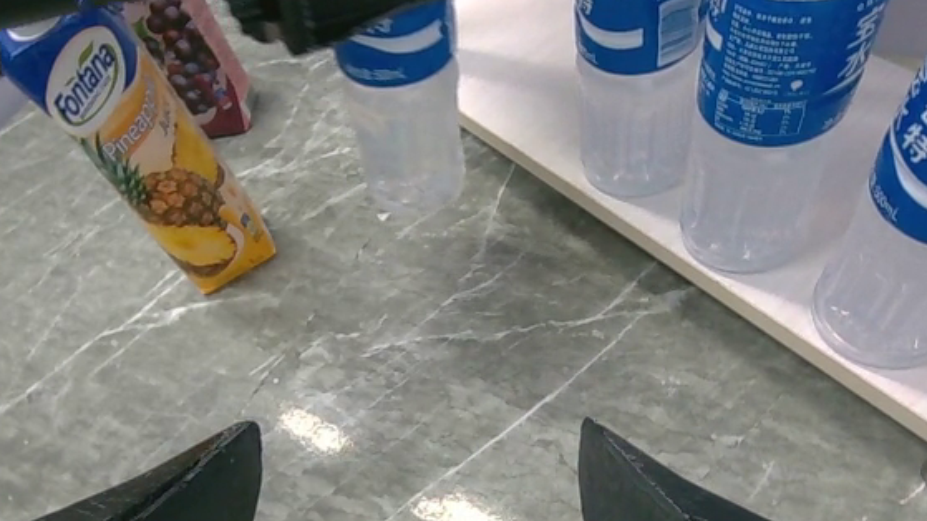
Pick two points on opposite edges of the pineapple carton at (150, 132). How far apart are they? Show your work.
True span: about 6.9 cm
Endpoints: (101, 170), (186, 106)
Apparent span = sqrt((186 - 101)^2 + (170 - 106)^2) = 106 px
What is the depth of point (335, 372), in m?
0.469
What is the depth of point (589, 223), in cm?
48.3
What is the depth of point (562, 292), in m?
0.458
